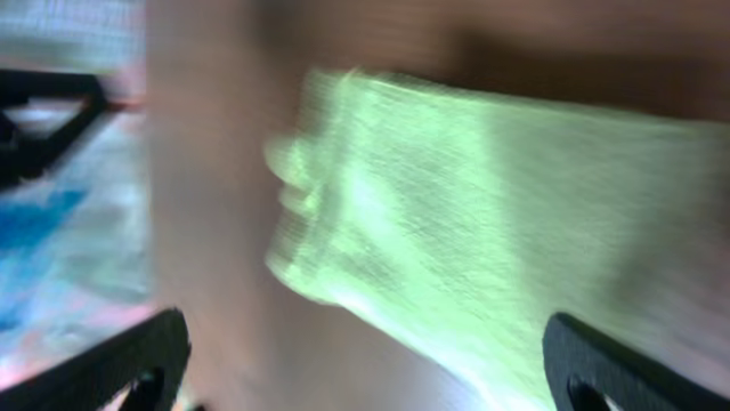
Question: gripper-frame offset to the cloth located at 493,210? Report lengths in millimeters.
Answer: right by 55, up by 4, forward by 69

